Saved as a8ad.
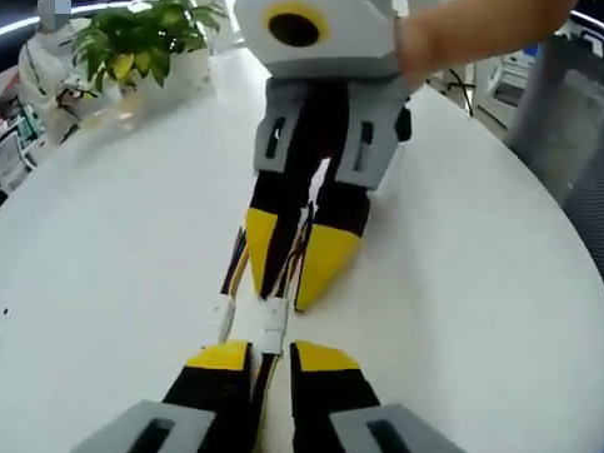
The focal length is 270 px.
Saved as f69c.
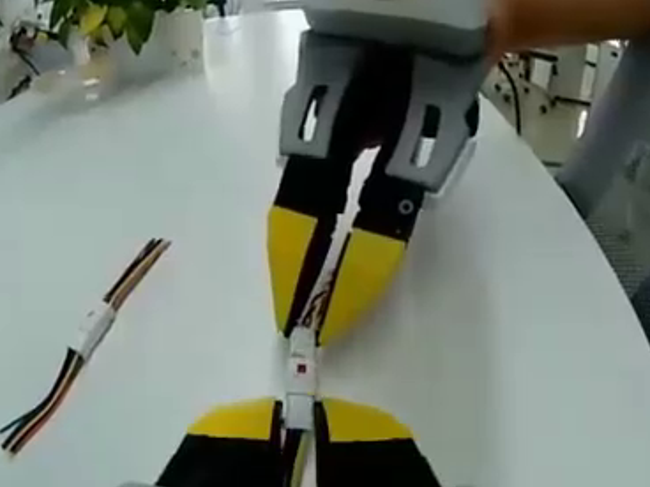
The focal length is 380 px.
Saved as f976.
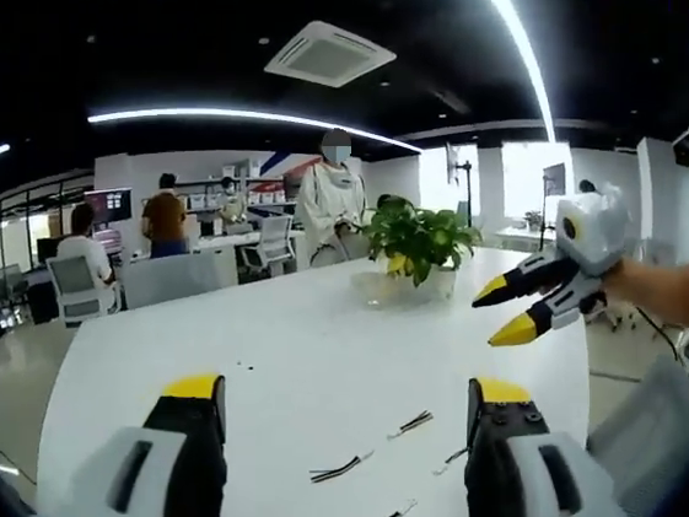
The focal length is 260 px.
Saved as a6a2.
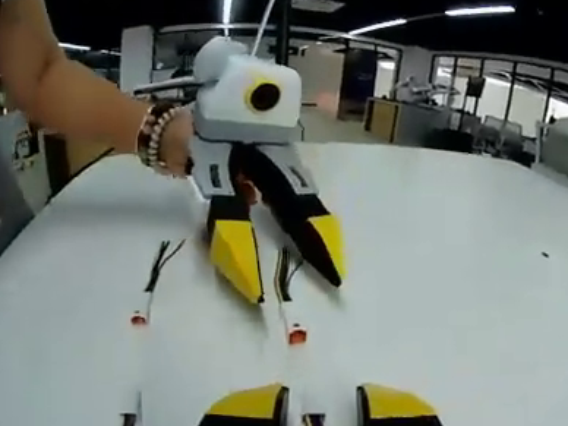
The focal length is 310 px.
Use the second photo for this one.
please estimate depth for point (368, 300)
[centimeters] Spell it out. fourteen centimetres
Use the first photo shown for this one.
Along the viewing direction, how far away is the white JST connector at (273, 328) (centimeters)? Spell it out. thirteen centimetres
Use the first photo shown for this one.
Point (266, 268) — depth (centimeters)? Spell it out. fourteen centimetres
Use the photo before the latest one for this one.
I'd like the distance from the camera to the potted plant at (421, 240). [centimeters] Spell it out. seventy-four centimetres
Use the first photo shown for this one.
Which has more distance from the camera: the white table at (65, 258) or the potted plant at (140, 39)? the potted plant
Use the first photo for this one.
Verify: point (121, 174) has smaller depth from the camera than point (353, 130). no
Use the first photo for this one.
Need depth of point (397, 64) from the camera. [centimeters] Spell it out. eleven centimetres
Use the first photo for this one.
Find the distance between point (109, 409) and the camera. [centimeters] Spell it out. ten centimetres
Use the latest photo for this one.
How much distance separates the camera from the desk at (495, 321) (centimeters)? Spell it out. seventeen centimetres
